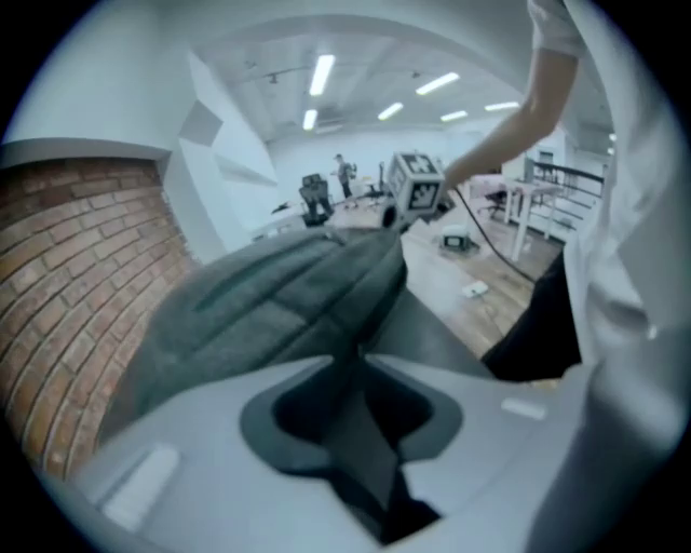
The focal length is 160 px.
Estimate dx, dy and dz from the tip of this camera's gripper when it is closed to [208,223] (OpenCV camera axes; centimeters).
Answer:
(-75.5, -35.0, 59.1)

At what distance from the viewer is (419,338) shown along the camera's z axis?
0.181m

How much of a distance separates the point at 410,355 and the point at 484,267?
1651 mm

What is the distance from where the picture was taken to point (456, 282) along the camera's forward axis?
4.133ft

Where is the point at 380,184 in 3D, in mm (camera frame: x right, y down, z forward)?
(827, -2302, 3635)

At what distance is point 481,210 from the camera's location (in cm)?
224.6

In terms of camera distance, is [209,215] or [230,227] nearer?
[209,215]

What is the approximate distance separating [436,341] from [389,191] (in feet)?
0.907

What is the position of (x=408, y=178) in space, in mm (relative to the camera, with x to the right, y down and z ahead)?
(88, -142, 204)

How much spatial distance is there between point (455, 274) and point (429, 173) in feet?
4.686

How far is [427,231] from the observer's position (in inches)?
83.57

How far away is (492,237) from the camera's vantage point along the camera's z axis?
155.9 cm

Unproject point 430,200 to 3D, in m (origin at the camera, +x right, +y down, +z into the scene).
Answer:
(0.137, -0.128, 0.236)

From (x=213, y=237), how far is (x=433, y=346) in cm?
106.7

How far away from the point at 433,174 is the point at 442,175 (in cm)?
1.6

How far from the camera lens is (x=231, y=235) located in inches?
35.25

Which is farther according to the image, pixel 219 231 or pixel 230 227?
pixel 230 227

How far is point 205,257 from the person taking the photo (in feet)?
2.543

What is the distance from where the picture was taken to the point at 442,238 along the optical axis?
1617 mm

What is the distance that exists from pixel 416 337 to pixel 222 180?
4.673 feet

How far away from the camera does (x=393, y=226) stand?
320mm

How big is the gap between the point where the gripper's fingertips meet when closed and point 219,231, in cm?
103.1
